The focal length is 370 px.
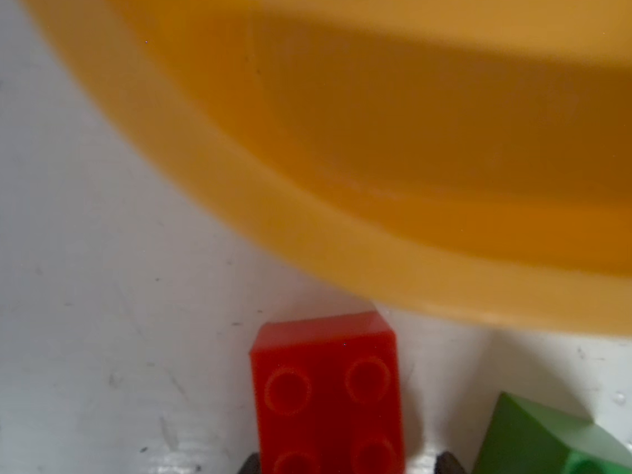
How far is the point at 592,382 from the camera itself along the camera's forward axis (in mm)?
100

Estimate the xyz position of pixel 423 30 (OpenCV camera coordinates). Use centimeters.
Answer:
(2.7, -4.8, 9.4)

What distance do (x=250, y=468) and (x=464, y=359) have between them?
0.199 ft

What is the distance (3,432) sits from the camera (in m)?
0.097

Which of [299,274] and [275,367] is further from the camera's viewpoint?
[299,274]

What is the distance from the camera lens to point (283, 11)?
9.3cm

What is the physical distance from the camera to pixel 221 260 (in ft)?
0.319

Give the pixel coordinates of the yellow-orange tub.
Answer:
[452, 283]

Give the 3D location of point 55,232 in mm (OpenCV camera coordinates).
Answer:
(-62, -1, 96)

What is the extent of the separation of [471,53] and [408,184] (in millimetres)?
35

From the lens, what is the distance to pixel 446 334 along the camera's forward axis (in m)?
0.099

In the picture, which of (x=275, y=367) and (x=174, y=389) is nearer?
(x=275, y=367)

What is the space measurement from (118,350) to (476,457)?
0.100 meters

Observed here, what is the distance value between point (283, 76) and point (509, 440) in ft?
0.337

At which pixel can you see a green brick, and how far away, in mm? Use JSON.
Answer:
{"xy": [552, 468], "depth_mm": 75}

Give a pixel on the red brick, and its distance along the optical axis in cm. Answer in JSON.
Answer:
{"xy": [332, 462], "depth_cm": 7.7}

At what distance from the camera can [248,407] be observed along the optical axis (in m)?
0.098

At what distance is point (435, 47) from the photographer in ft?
0.309

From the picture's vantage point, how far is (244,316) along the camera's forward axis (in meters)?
0.098
